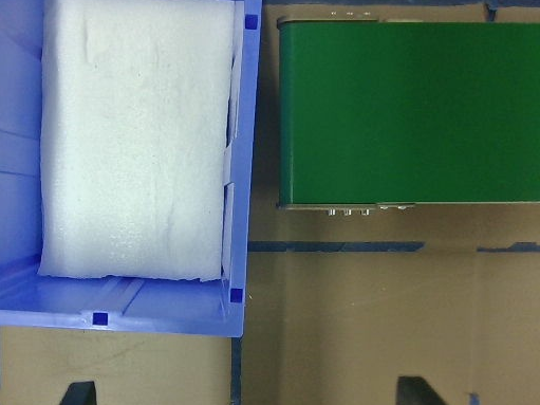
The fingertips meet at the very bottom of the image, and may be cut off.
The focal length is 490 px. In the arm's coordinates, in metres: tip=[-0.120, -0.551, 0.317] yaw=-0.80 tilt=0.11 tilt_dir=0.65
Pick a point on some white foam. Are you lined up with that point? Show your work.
White foam: pixel (136, 66)
Going straight down, the gripper lands at: (218, 283)
Error right in the picture ≈ -0.068 m
Error up in the picture ≈ 0.194 m
Picture right, in the arm's axes = (cos(yaw), sin(yaw)) = (cos(-0.80), sin(-0.80)) = (0.697, -0.717)
Picture up, in the arm's axes = (-sin(yaw), cos(yaw)) = (0.717, 0.697)
Move = error right × picture right + error up × picture up = -0.068 × (0.697, -0.717) + 0.194 × (0.717, 0.697) = (0.092, 0.184) m
Goal = tip + move = (-0.120, -0.551) + (0.092, 0.184) = (-0.028, -0.367) m
Distance to move = √(0.092² + 0.184²) = 0.206 m
Lined up (within 0.02 m)? 0.206 ≥ 0.02, so no
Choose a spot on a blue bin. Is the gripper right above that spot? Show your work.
Blue bin: pixel (3, 291)
Going straight down, the gripper lands at: (218, 283)
Error right in the picture ≈ -0.168 m
Error up in the picture ≈ 0.002 m
Picture right, in the arm's axes = (cos(yaw), sin(yaw)) = (cos(-0.80), sin(-0.80)) = (0.697, -0.717)
Picture up, in the arm's axes = (-sin(yaw), cos(yaw)) = (0.717, 0.697)
Move = error right × picture right + error up × picture up = -0.168 × (0.697, -0.717) + 0.002 × (0.717, 0.697) = (-0.116, 0.122) m
Goal = tip + move = (-0.120, -0.551) + (-0.116, 0.122) = (-0.236, -0.429) m
Distance to move = √((-0.116)² + 0.122²) = 0.168 m
Lined up (within 0.02 m)? 0.168 ≥ 0.02, so no
